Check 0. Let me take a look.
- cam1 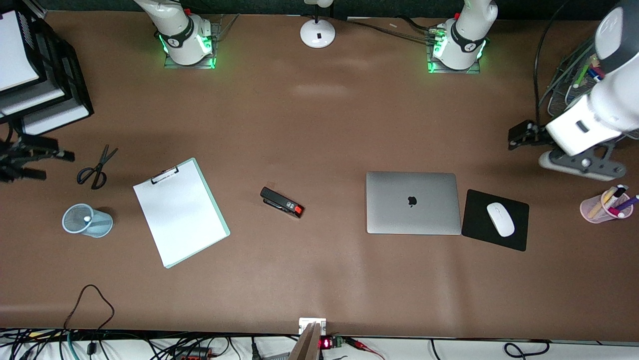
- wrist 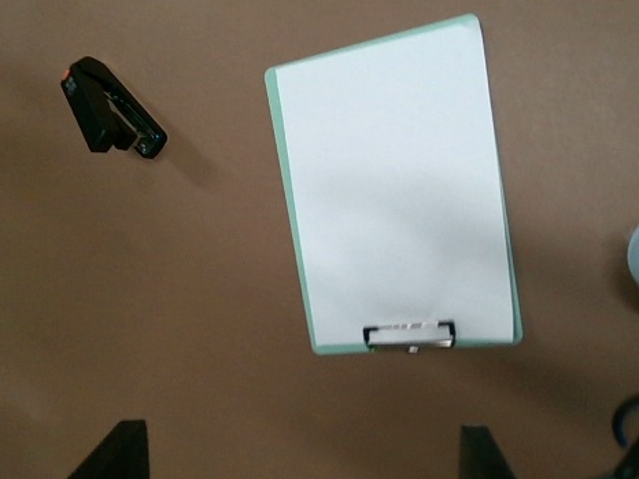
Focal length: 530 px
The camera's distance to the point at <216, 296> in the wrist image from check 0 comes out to 62.4 cm.
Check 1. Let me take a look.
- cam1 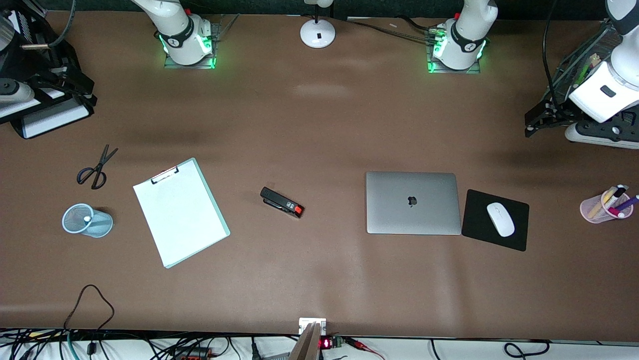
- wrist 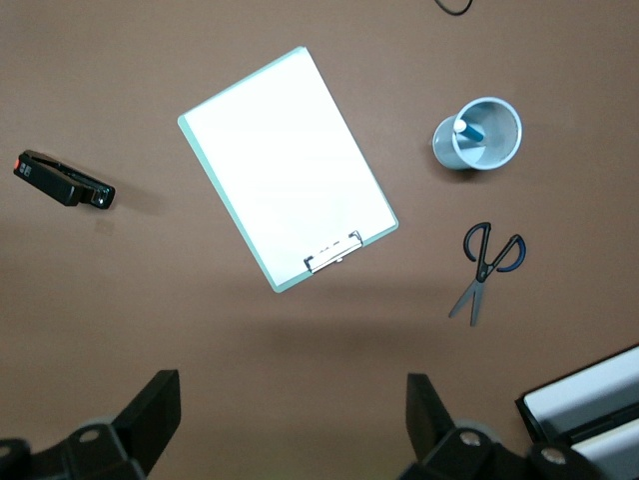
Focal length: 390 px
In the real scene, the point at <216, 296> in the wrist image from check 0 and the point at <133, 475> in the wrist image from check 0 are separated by 48.7 cm, point to point.
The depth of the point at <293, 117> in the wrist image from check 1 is 58.1 cm.
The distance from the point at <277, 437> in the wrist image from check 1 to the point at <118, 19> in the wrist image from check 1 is 69.6 cm.
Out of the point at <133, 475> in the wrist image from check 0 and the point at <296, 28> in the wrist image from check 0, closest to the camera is the point at <133, 475> in the wrist image from check 0.
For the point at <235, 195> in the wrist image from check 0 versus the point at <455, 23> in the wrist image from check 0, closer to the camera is the point at <455, 23> in the wrist image from check 0.
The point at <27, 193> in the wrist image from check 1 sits 59.8 cm from the camera.
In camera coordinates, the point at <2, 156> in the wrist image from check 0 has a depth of 72.7 cm.
